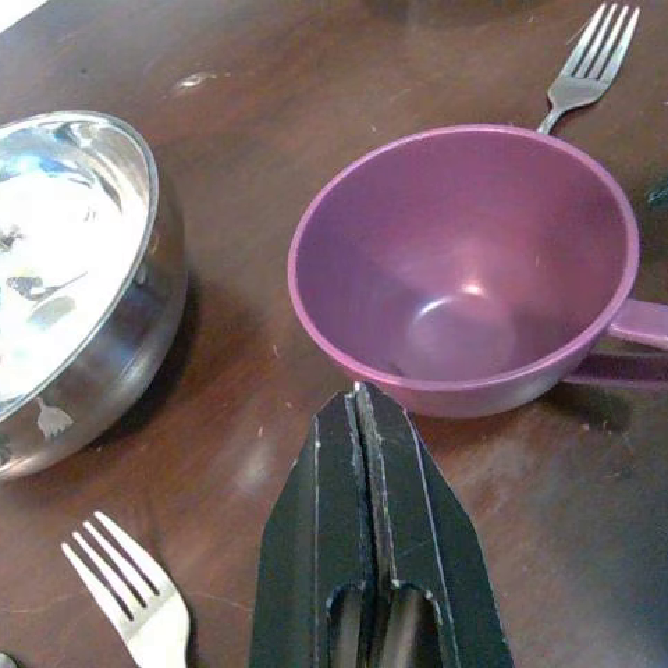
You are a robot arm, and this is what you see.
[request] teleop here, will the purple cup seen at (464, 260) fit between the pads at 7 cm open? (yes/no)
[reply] No.
